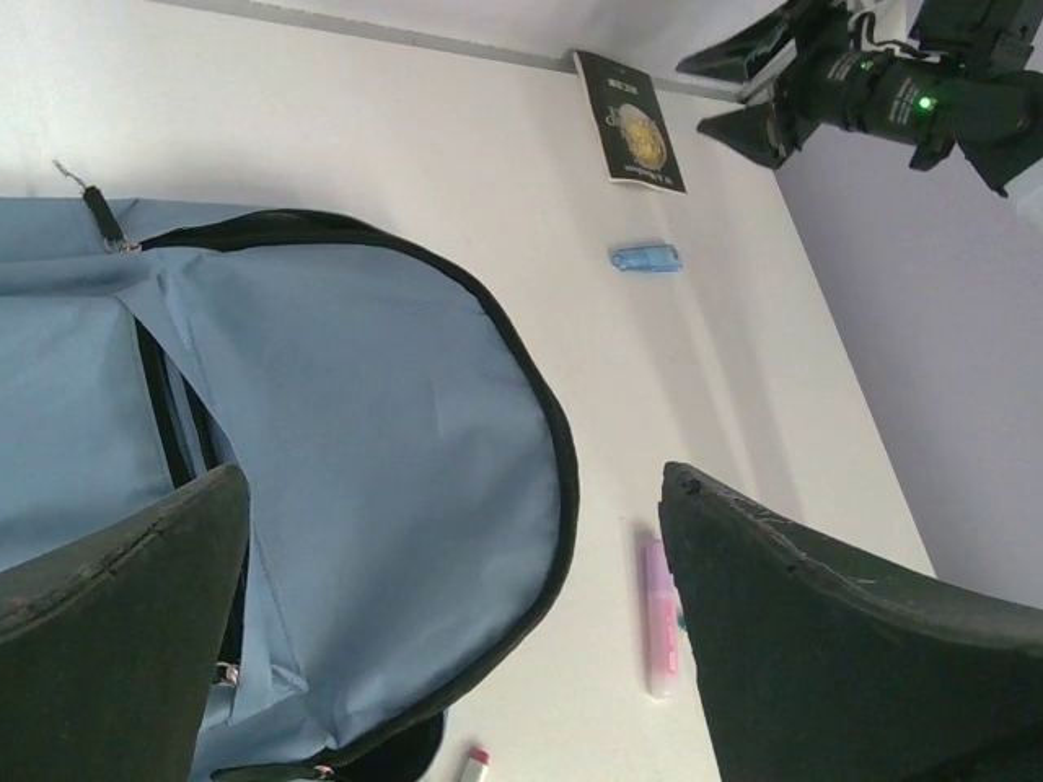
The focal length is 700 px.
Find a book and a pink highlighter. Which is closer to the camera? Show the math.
Book: pixel (641, 158), depth ≈ 72.8 cm
Pink highlighter: pixel (655, 603), depth ≈ 54.0 cm
Compare the depths: 54.0 < 72.8
Closer to the camera: pink highlighter
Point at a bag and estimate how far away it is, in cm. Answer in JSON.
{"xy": [22, 375], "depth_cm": 31.5}
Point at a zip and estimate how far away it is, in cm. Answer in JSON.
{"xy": [276, 227], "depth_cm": 42.2}
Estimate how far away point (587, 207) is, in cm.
66.8
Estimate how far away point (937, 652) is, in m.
0.06
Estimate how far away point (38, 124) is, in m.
0.44
